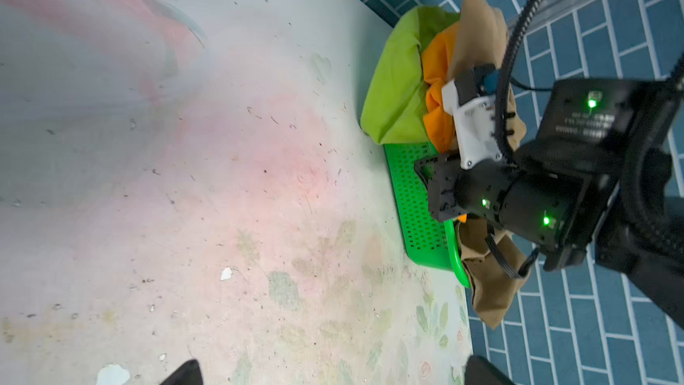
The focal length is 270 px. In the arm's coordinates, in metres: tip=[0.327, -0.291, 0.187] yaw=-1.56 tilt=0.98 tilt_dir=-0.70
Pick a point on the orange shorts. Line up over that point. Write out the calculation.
Orange shorts: pixel (435, 77)
Spot straight below the gripper: (176, 315)
Error right in the picture ≈ 0.225 m
Error up in the picture ≈ 0.252 m
Picture right, in the arm's axes = (cos(yaw), sin(yaw)) = (cos(-1.56), sin(-1.56)) = (0.011, -1.000)
Picture up, in the arm's axes = (-sin(yaw), cos(yaw)) = (1.000, 0.011)
Move = error right * picture right + error up * picture up = 0.225 * (0.011, -1.000) + 0.252 * (1.000, 0.011) = (0.254, -0.222) m
New position = tip + move = (0.327, -0.291) + (0.254, -0.222) = (0.581, -0.513) m
Distance to move = sqrt(0.254^2 + (-0.222)^2) = 0.337 m
Lined up before moving (within 0.02 m)? 0.337 >= 0.02, so no
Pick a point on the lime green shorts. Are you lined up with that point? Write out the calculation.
Lime green shorts: pixel (395, 90)
Spot straight below the gripper: (176, 315)
Error right in the picture ≈ 0.224 m
Error up in the picture ≈ 0.263 m
Picture right, in the arm's axes = (cos(yaw), sin(yaw)) = (cos(-1.56), sin(-1.56)) = (0.011, -1.000)
Picture up, in the arm's axes = (-sin(yaw), cos(yaw)) = (1.000, 0.011)
Move = error right * picture right + error up * picture up = 0.224 * (0.011, -1.000) + 0.263 * (1.000, 0.011) = (0.265, -0.221) m
New position = tip + move = (0.327, -0.291) + (0.265, -0.221) = (0.592, -0.512) m
Distance to move = sqrt(0.265^2 + (-0.221)^2) = 0.345 m
Lined up (within 0.02 m)? 0.345 >= 0.02, so no
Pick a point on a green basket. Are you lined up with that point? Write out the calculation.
Green basket: pixel (416, 202)
Spot straight below the gripper: (176, 315)
Error right in the picture ≈ 0.315 m
Error up in the picture ≈ 0.133 m
Picture right, in the arm's axes = (cos(yaw), sin(yaw)) = (cos(-1.56), sin(-1.56)) = (0.011, -1.000)
Picture up, in the arm's axes = (-sin(yaw), cos(yaw)) = (1.000, 0.011)
Move = error right * picture right + error up * picture up = 0.315 * (0.011, -1.000) + 0.133 * (1.000, 0.011) = (0.136, -0.314) m
New position = tip + move = (0.327, -0.291) + (0.136, -0.314) = (0.463, -0.605) m
Distance to move = sqrt(0.136^2 + (-0.314)^2) = 0.342 m
Lined up (within 0.02 m)? 0.342 >= 0.02, so no
